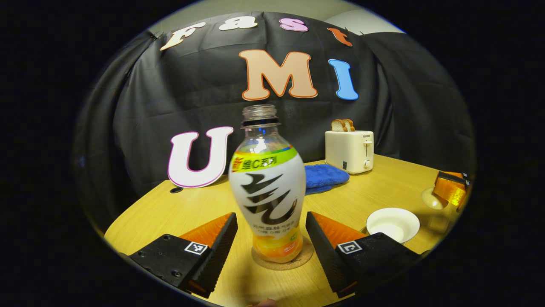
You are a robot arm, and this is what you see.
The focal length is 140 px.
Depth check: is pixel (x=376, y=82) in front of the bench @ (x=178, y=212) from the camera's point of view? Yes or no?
no
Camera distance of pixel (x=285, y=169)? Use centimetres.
8.8 cm
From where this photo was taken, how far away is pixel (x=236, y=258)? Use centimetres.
13.6 cm
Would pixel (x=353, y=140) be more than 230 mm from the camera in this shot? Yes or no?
yes
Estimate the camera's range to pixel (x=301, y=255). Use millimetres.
131 mm
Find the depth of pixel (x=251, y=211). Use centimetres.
9.3 cm
